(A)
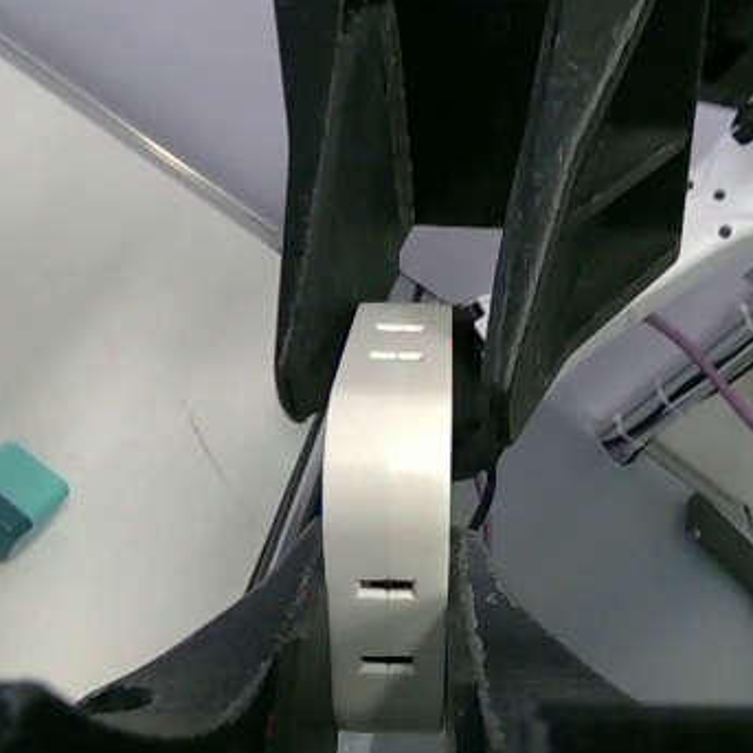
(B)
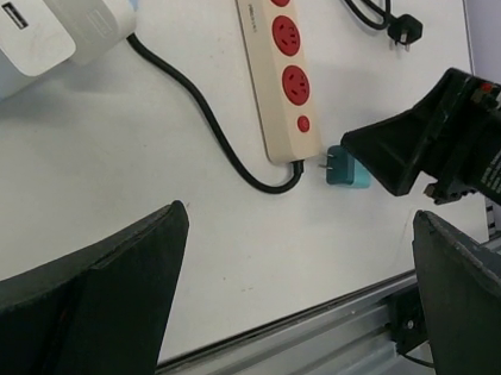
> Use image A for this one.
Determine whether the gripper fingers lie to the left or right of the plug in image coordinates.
Right
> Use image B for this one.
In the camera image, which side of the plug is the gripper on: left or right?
Left
